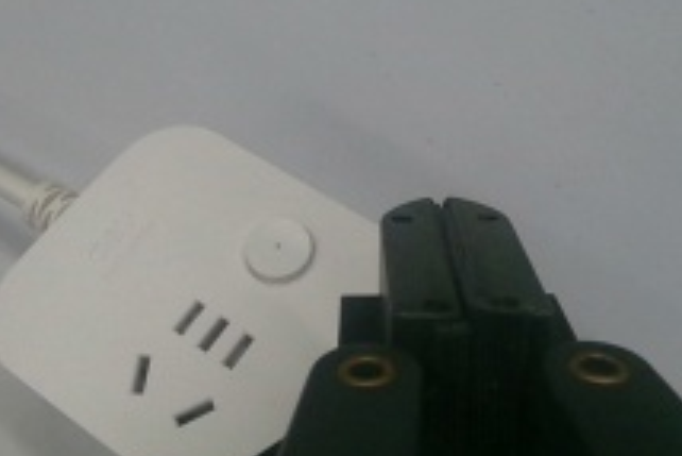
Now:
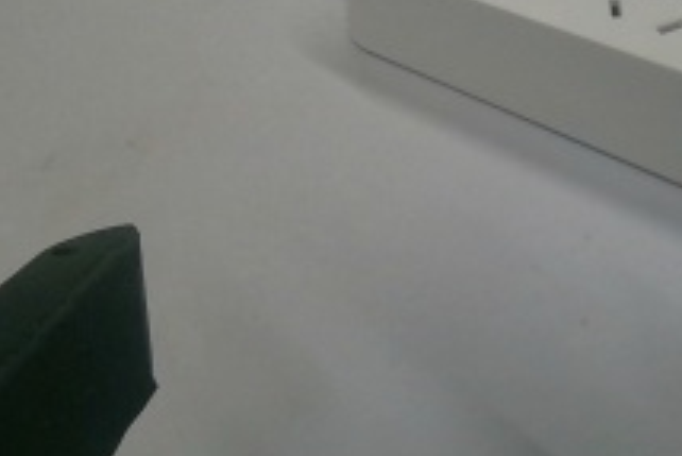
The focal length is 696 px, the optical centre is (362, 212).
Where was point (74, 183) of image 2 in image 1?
out of view
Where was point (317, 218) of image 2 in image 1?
out of view
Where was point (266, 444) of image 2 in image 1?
out of view
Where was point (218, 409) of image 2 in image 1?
out of view
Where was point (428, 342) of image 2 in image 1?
out of view
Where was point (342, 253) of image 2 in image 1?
out of view
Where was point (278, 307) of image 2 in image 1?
out of view
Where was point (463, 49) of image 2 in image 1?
out of view
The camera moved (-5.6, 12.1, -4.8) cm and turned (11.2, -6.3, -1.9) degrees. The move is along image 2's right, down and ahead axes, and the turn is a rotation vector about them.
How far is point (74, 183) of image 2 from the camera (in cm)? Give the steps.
Match in image 1: out of view, so can't triangulate
Estimated depth ≈ 18.2 cm
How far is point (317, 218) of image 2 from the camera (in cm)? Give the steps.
Match in image 1: out of view, so can't triangulate
Estimated depth ≈ 16.7 cm
